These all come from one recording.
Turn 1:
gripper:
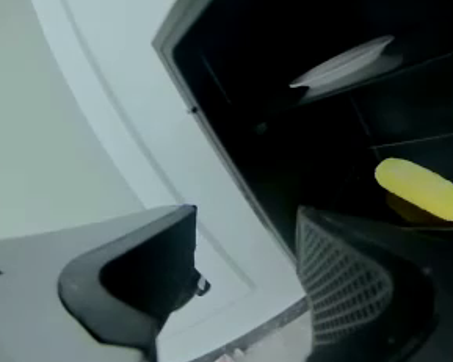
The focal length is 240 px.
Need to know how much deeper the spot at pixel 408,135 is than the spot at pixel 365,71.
Just about 14.8 centimetres.
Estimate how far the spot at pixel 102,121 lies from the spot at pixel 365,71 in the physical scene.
Straight line: 68.7 centimetres.
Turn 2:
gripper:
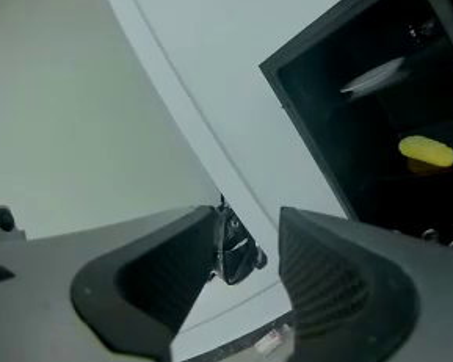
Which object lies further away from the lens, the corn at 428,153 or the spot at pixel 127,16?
That would be the spot at pixel 127,16.
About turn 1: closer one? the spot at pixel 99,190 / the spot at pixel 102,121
The closer one is the spot at pixel 102,121.
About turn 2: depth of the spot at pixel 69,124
Around 109.7 centimetres.
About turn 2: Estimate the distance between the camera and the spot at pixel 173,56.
81.7 centimetres, roughly.
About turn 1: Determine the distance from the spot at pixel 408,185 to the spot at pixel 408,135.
Approximately 17.3 centimetres.
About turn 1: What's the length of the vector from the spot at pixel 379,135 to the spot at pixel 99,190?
They're about 83.6 centimetres apart.
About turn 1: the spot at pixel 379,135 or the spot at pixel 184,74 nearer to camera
Closer: the spot at pixel 184,74
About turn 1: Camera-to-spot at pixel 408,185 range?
Maybe 28.9 centimetres.
